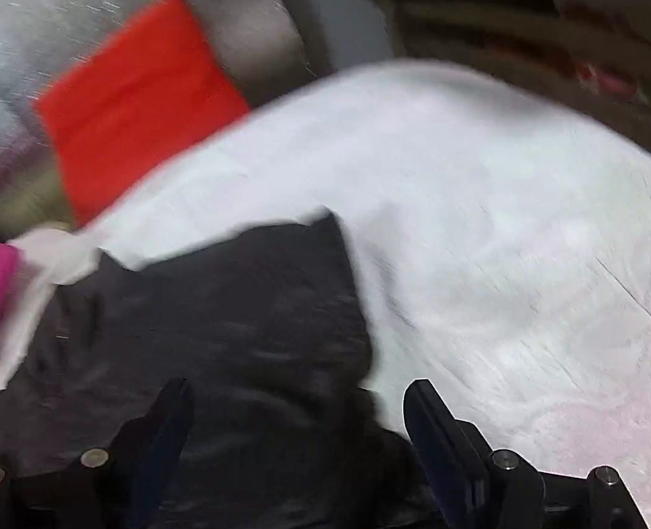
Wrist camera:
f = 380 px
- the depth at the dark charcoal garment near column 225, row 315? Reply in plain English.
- In camera coordinates, the dark charcoal garment near column 225, row 315 has a depth of 25.0 cm.
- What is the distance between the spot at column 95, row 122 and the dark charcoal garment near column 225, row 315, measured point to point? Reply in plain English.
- Straight-line distance, the spot at column 95, row 122 to the dark charcoal garment near column 225, row 315: 61.1 cm.
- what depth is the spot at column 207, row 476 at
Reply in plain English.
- The image puts the spot at column 207, row 476 at a depth of 16.9 cm.
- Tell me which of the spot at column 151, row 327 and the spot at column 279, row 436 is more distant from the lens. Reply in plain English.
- Of the spot at column 151, row 327 and the spot at column 279, row 436, the camera is farther from the spot at column 151, row 327.
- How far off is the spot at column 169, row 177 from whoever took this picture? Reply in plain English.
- By my estimate, the spot at column 169, row 177 is 49.1 cm from the camera.
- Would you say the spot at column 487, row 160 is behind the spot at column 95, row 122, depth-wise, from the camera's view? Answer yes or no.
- No
